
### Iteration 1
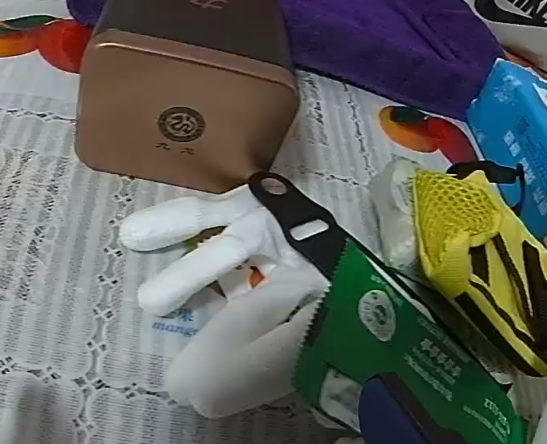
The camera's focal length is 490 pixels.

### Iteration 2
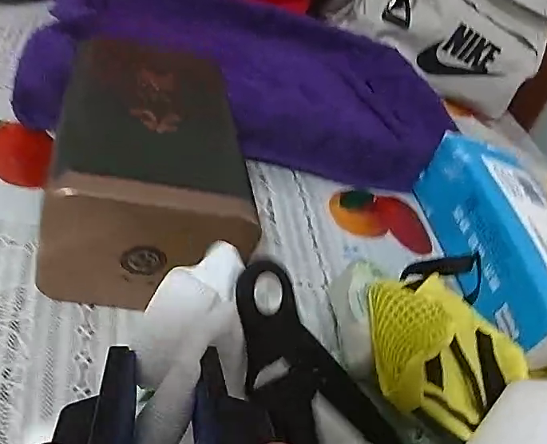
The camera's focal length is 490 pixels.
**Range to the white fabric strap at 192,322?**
12 cm

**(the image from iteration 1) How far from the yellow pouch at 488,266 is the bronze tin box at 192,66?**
13 cm

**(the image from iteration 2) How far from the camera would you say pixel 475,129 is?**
55 cm

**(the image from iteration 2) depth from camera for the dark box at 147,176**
17 cm

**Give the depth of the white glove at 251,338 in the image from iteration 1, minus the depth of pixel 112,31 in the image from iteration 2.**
-21 cm

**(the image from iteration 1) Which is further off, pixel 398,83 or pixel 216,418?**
pixel 398,83

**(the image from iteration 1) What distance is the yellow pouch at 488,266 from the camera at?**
17 cm

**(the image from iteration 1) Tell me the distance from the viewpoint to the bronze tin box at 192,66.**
16 cm

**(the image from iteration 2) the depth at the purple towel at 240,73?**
38 cm

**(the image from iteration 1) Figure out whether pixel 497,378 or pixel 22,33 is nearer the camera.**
pixel 497,378

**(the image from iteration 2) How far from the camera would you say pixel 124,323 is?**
19 cm

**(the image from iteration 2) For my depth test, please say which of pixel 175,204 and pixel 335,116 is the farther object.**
pixel 335,116

